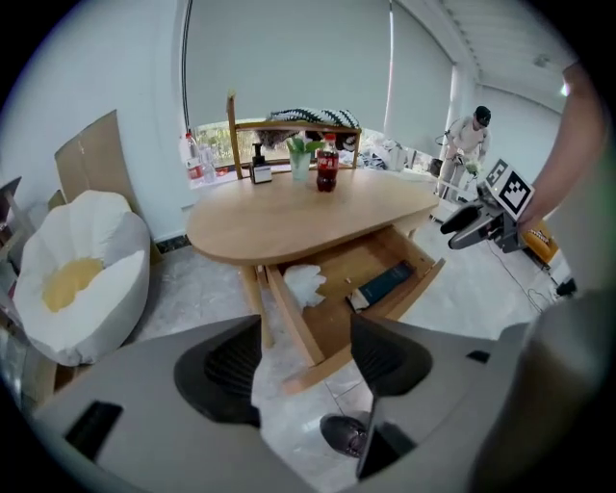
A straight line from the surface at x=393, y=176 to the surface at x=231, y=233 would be 0.917 metres long.
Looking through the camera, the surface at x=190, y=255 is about 0.819 metres away.
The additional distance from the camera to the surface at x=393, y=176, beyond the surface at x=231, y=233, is 0.509 metres.
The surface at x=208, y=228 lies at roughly 0.262 metres from the camera.
